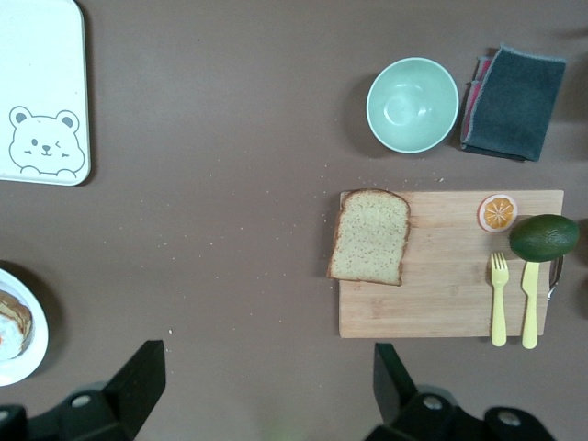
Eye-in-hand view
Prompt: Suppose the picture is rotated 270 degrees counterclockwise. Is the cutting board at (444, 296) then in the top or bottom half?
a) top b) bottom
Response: b

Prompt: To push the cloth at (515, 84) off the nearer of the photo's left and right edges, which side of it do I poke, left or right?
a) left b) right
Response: a

